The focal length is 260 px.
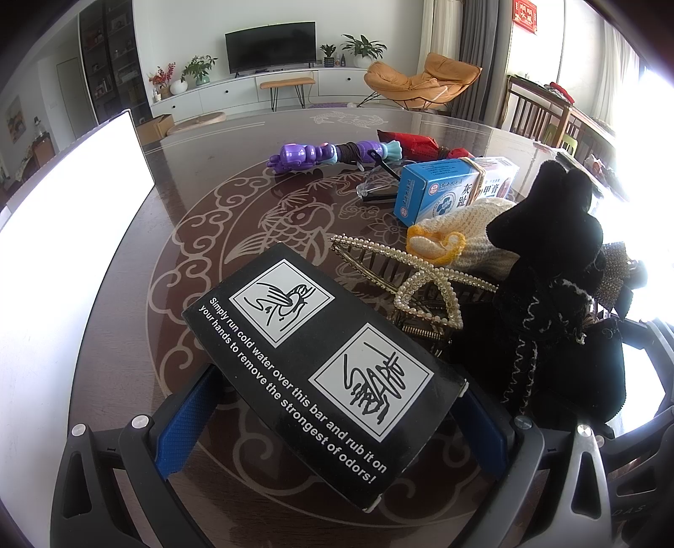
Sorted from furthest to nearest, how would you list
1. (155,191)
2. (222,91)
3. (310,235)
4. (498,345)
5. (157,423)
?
(222,91) > (155,191) > (310,235) > (498,345) > (157,423)

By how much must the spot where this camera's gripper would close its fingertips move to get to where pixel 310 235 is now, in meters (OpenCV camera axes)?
(-0.013, -0.073, 0.039)

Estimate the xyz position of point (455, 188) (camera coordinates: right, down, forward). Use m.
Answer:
(0.087, -0.072, 0.154)

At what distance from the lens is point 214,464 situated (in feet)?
0.291

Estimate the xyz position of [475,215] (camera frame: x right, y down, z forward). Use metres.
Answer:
(0.088, -0.047, 0.134)

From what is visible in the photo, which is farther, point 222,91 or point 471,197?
point 222,91

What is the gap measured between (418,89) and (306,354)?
1890mm

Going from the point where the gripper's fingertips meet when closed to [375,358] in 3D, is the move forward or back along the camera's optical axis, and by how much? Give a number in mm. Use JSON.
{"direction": "back", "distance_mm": 46}

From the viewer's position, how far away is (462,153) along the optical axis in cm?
21.2

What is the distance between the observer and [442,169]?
146 millimetres

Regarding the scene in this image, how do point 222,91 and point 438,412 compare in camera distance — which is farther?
point 222,91

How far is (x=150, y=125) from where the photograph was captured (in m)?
1.666

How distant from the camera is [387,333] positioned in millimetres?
91

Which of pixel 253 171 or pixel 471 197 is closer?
pixel 471 197

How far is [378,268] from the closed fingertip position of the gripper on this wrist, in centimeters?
5.6

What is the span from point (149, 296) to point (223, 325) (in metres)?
0.094

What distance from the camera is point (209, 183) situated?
0.221 m

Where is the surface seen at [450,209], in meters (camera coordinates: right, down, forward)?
(0.090, -0.062, 0.172)

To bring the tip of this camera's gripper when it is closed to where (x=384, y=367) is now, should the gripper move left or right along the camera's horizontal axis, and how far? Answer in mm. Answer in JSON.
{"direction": "right", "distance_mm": 18}

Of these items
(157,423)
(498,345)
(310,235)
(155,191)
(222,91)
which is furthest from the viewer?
(222,91)

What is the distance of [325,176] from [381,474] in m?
0.221

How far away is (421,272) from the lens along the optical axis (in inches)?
4.52

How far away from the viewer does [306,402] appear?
0.076 meters

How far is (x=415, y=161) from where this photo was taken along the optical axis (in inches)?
9.33

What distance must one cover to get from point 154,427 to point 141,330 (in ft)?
0.293

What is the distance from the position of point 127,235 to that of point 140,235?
2.2cm
